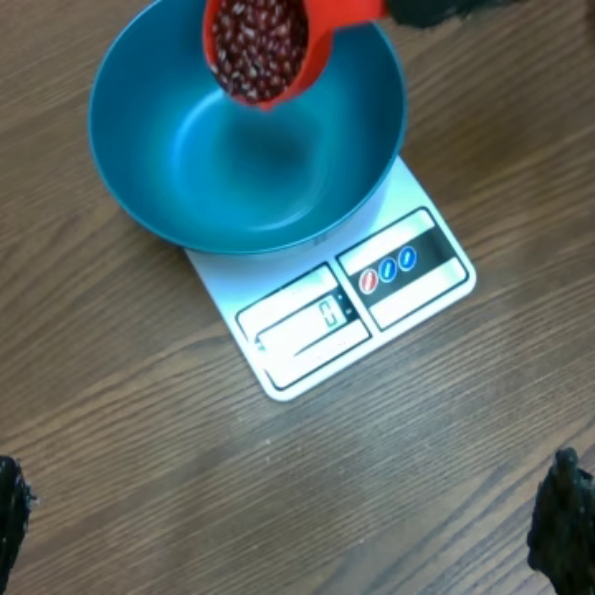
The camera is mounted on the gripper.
The Euclidean distance from the gripper fingertips to the scale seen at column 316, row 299 is 244 millimetres.
Compared with the jaws, the light-blue bowl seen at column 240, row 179 is off to the left.
The remaining forward travel before the fingers are even with the light-blue bowl is 268 millimetres.
